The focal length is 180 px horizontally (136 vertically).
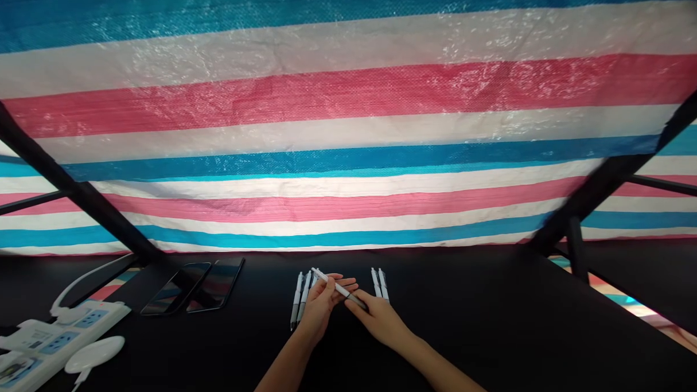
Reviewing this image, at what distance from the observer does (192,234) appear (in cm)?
46.0

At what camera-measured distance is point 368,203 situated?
0.38m

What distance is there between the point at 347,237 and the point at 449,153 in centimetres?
32.4

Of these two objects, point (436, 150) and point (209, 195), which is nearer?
point (436, 150)

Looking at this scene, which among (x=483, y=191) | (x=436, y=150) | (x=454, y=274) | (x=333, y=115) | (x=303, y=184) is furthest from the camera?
(x=454, y=274)

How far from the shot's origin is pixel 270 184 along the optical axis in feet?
1.19

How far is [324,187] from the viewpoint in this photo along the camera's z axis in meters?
0.35

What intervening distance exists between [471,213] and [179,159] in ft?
2.05

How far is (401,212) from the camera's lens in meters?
0.40

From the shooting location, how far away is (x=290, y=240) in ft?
1.49

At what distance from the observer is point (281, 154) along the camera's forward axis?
29.9cm

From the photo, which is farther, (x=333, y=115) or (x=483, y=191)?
(x=483, y=191)

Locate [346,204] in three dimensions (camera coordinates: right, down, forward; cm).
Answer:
(-0.6, 2.4, 37.7)

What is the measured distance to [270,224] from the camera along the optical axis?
0.40 m

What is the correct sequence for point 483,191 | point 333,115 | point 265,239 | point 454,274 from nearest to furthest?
1. point 333,115
2. point 483,191
3. point 265,239
4. point 454,274

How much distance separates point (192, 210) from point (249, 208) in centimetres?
12.0

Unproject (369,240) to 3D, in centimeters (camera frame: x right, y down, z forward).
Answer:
(5.4, 15.7, 48.0)

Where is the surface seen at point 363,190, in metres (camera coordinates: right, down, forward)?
(0.028, -0.014, 0.356)

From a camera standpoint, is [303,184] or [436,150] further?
[303,184]

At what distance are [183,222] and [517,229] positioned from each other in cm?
86.9

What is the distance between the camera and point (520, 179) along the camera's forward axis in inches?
15.49

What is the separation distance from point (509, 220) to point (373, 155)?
44.9 cm

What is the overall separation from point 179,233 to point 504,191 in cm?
81.2
